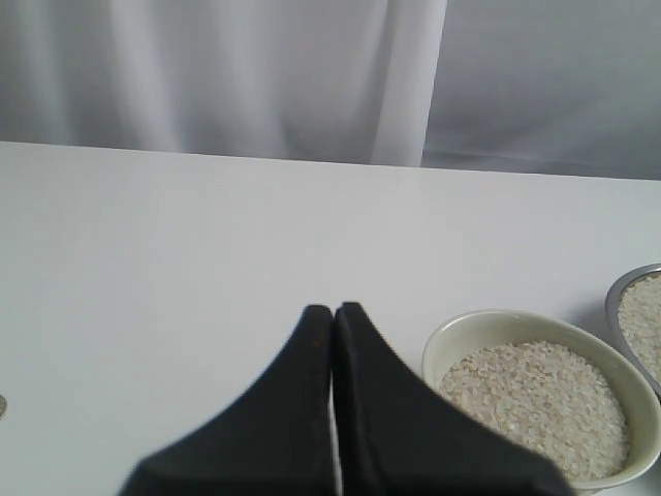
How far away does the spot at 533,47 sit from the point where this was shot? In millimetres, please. I'd estimate 658 mm.
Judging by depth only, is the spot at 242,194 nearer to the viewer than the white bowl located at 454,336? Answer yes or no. No.
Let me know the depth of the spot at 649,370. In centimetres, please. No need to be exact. The camera is 35 cm from the spot at 649,370.
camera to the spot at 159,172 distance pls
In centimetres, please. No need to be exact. That's 62 cm.
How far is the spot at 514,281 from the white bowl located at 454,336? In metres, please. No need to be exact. Approximately 0.15 m.
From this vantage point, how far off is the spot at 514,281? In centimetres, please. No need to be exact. 45 cm, roughly.
